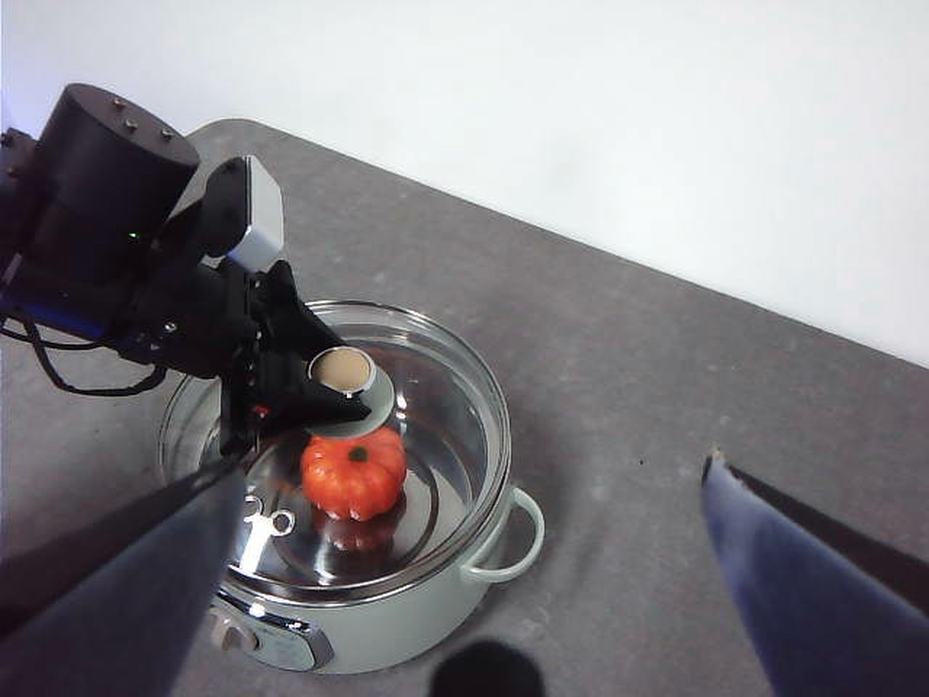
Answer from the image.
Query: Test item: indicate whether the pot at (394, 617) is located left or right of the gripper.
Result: left
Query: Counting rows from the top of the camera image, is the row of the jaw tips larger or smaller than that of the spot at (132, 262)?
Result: larger
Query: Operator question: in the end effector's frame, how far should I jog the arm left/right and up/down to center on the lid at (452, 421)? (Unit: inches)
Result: left: 0.7 inches, down: 7.2 inches
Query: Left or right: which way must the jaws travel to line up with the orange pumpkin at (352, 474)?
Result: left
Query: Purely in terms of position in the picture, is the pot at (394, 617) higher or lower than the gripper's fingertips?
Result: lower
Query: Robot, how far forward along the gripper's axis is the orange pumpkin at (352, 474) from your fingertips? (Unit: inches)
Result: 11.8 inches
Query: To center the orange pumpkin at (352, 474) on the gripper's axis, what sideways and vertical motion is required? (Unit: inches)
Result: left: 3.6 inches, down: 7.5 inches
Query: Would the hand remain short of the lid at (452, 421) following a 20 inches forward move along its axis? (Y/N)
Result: N
